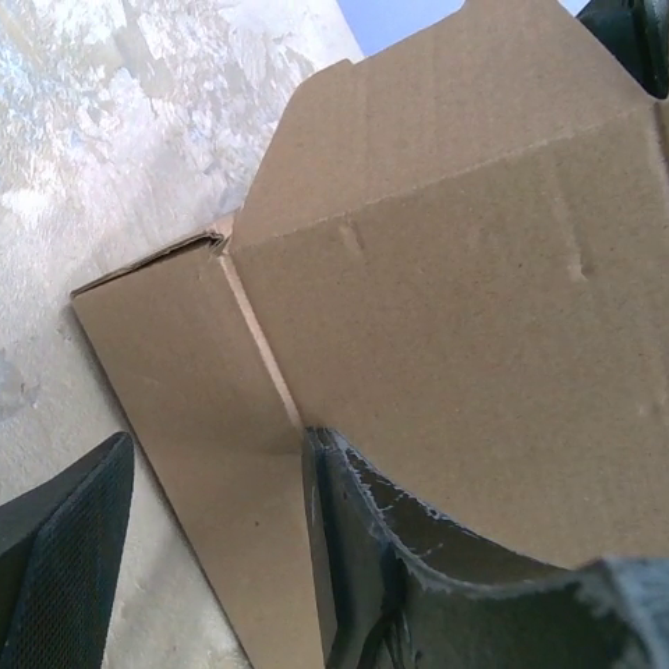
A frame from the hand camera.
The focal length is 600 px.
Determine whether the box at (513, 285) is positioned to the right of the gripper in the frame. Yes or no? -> yes
